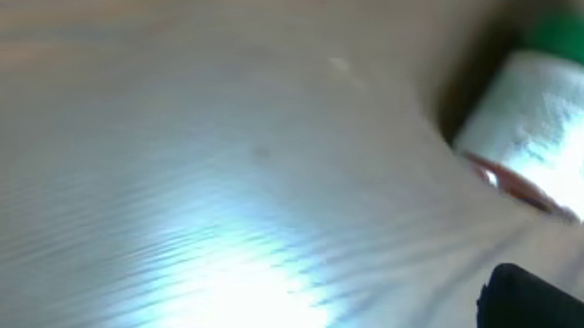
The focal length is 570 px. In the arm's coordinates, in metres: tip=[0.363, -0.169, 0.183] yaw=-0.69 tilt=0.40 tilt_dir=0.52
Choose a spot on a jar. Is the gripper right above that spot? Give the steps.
Jar: at (577, 92)
Spot straight below the gripper: (159, 131)
Offset right in the image ≈ 0.177 m
Offset up in the image ≈ 0.024 m
Image right, in the arm's axes = (cos(yaw), sin(yaw)) = (cos(-0.69), sin(-0.69)) = (0.771, -0.637)
Image up, in the arm's axes = (-sin(yaw), cos(yaw)) = (0.637, 0.771)
Move = offset right · image right + offset up · image up = 0.177 · (0.771, -0.637) + 0.024 · (0.637, 0.771) = (0.152, -0.094) m
Goal = tip + move = (0.363, -0.169) + (0.152, -0.094) = (0.515, -0.263) m
Length of the move = √(0.152² + (-0.094)²) = 0.179 m
Lined up (within 0.02 m)? 0.179 ≥ 0.02, so no
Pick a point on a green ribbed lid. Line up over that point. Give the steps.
Green ribbed lid: at (570, 37)
Spot straight below the gripper: (159, 131)
Offset right in the image ≈ 0.184 m
Offset up in the image ≈ 0.048 m
Image right, in the arm's axes = (cos(yaw), sin(yaw)) = (cos(-0.69), sin(-0.69)) = (0.771, -0.637)
Image up, in the arm's axes = (-sin(yaw), cos(yaw)) = (0.637, 0.771)
Move = offset right · image right + offset up · image up = 0.184 · (0.771, -0.637) + 0.048 · (0.637, 0.771) = (0.172, -0.080) m
Goal = tip + move = (0.363, -0.169) + (0.172, -0.080) = (0.535, -0.249) m
Length of the move = √(0.172² + (-0.080)²) = 0.190 m
Lined up already (within 0.02 m)? 0.190 ≥ 0.02, so no
